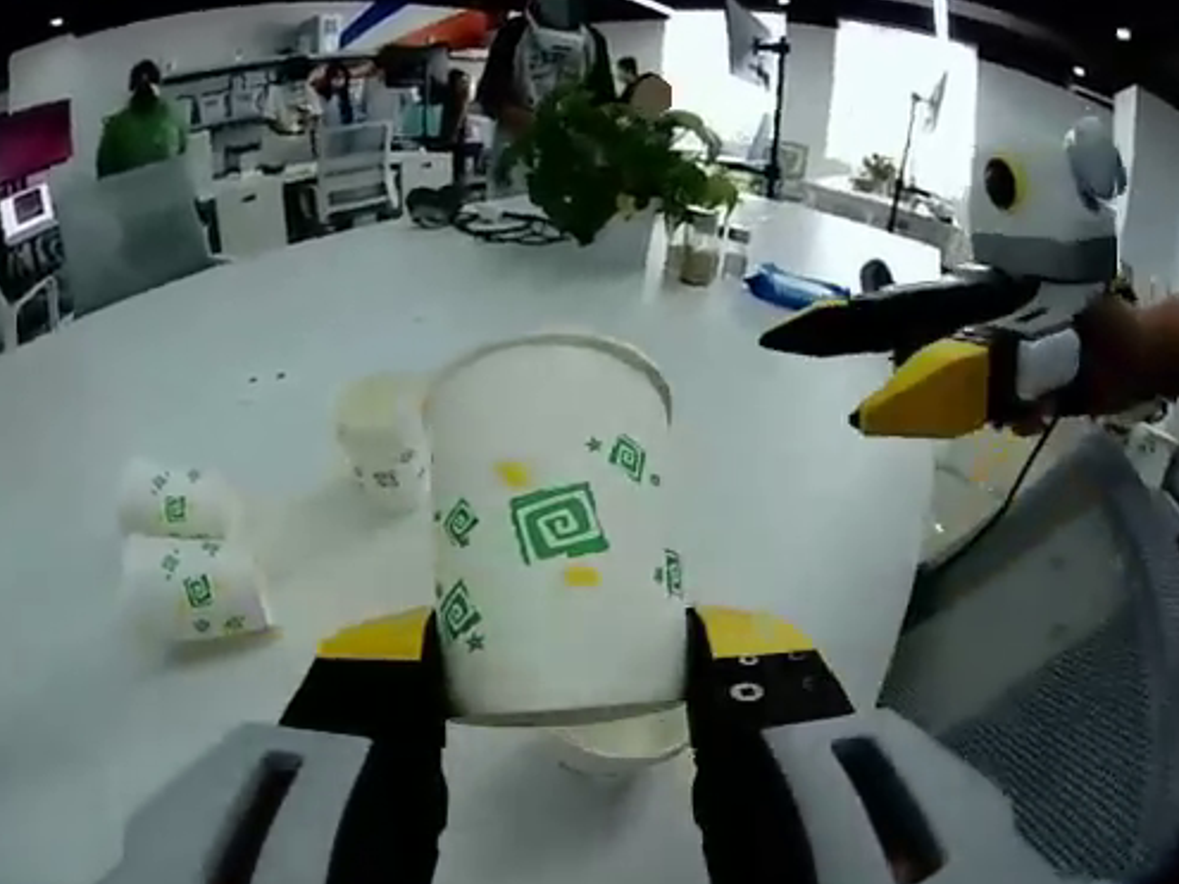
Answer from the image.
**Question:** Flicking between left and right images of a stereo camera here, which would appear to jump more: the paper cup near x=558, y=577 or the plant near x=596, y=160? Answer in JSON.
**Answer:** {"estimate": "the paper cup"}

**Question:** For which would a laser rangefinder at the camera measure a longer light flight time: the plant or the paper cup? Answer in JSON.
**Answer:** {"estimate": "the plant"}

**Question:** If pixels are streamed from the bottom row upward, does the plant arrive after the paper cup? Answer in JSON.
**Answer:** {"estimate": "yes"}

